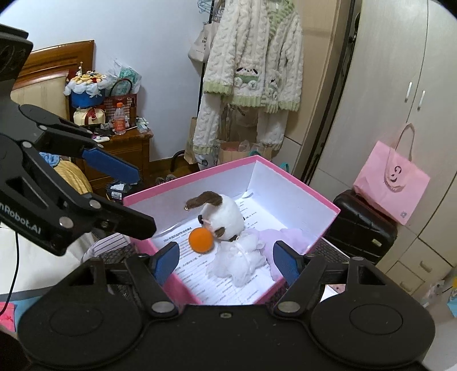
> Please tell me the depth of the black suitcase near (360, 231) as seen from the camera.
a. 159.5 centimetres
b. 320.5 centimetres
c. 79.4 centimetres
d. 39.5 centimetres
c
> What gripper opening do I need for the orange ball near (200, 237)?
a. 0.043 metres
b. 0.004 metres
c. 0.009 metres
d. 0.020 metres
a
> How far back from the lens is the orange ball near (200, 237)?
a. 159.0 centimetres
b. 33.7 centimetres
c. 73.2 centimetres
b
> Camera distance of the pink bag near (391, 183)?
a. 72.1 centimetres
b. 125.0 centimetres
a
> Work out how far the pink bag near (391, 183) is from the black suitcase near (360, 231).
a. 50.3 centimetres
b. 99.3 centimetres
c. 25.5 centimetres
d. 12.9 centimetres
c
